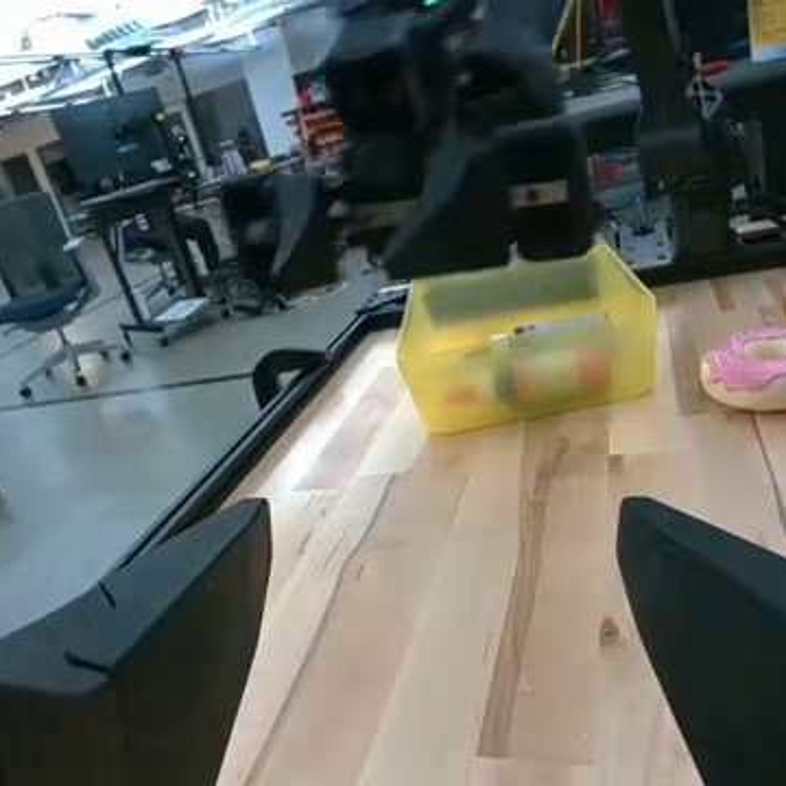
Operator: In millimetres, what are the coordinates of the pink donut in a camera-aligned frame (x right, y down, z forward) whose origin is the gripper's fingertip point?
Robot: 233, -39, 323
